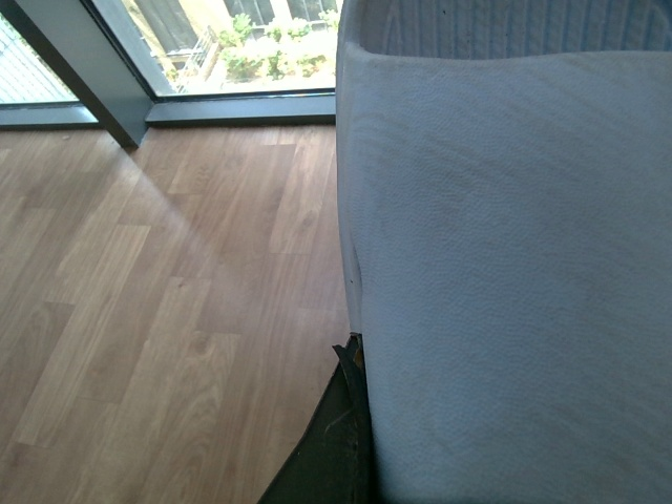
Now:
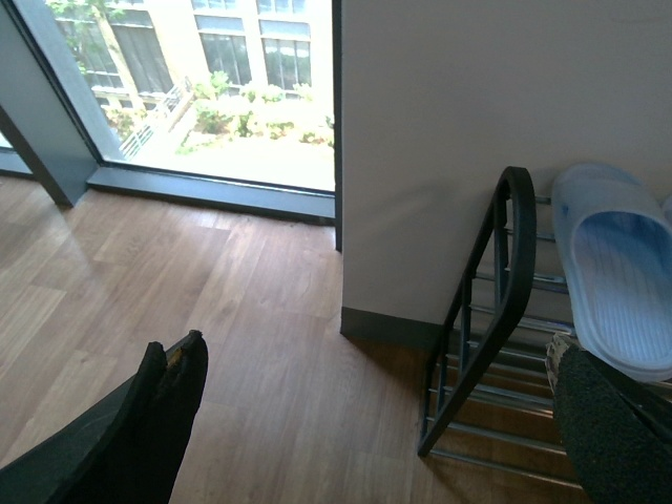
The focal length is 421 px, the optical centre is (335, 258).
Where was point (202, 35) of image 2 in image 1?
out of view
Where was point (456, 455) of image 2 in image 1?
hidden
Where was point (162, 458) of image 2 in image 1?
on the gripper
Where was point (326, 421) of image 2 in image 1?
hidden
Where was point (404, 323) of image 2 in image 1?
hidden
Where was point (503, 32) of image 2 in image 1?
out of view
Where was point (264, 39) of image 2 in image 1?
out of view
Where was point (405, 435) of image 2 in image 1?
hidden
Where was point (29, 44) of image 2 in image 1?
out of view
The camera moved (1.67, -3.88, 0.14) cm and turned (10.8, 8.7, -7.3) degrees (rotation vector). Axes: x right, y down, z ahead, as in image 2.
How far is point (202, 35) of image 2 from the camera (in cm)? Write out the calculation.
Match in image 1: out of view, so can't triangulate
Depth ~ 94.4 cm
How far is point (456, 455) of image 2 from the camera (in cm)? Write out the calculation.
Match in image 1: hidden, so can't triangulate
Depth ~ 74.3 cm
